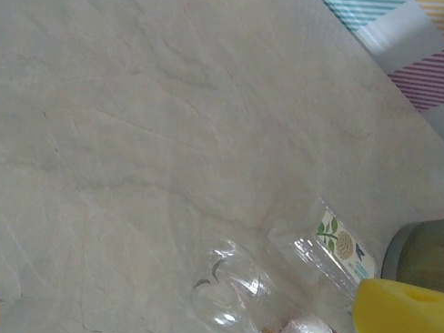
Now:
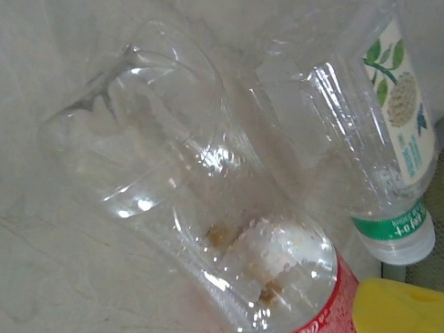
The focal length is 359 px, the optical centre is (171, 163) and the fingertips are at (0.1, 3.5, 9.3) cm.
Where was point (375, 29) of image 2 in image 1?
[319, 217]
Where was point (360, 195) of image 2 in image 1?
[341, 297]
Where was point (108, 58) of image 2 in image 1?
[205, 255]
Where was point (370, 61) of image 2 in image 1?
[320, 233]
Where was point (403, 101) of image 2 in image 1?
[344, 246]
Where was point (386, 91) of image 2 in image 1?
[333, 244]
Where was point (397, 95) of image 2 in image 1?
[340, 244]
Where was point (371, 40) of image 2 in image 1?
[318, 222]
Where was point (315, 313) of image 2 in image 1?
out of view
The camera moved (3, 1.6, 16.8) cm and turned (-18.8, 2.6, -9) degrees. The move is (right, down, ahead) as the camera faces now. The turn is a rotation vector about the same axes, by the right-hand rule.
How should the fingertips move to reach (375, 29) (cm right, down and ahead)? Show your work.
Same point in image 1: (319, 217)
Lens distortion: small
With the camera's turn undone = (319, 217) rotated by (18.8, -2.6, 9) degrees = (299, 120)
Disparity in y = 120 - 29 = 91 px
Pixels from centre = 120 - 163 = -43 px
Depth = (focal length * move down - pixels from centre * move ahead) / disparity = (359 * 1.6 - (-43) * 16.8) / 91 = (574.4 - (-722.4)) / 91 = 1296.8 / 91 = 14.3 cm
Right of the camera = (x - centre x) * depth / focal length = (375 - 171) * 14.3 / 359 = 8.1 cm
Down from the camera = (y - centre y) * depth / focal length = (29 - 163) * 14.3 / 359 = -5.3 cm
From the fingertips = (right, down, depth) - fingertips = (8.1, -5.3, 14.3) - (0.1, 3.5, 9.3) = (8.0, -8.8, 5.0) cm
Between the fingers? no
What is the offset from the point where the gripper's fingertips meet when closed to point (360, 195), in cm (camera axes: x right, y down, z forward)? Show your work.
Same point in image 1: (341, 297)
Lens distortion: small
With the camera's turn undone = (341, 297) rotated by (18.8, -2.6, 9) degrees = (298, 194)
Disparity in x = 298 - 360 = -62 px
Pixels from centre = 298 - 171 = 127 px
Depth = (focal length * move right - pixels from centre * move ahead) / disparity = (359 * 3 - 127 * 16.8) / (-62) = (1077 - 2133.6) / (-62) = -1056.6 / (-62) = 17.0 cm
Right of the camera = (x - centre x) * depth / focal length = (360 - 171) * 17.0 / 359 = 8.9 cm
Down from the camera = (y - centre y) * depth / focal length = (195 - 163) * 17.0 / 359 = 1.5 cm
From the fingertips = (right, down, depth) - fingertips = (8.9, 1.5, 17.0) - (0.1, 3.5, 9.3) = (8.8, -2.0, 7.7) cm
Between the fingers? no
